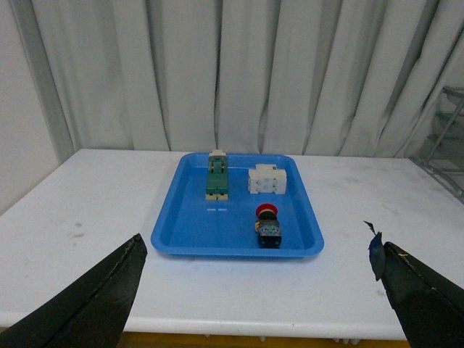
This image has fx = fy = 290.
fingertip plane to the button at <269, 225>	28.3 cm
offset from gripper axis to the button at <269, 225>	Right: 5.1 cm, down: 22.4 cm
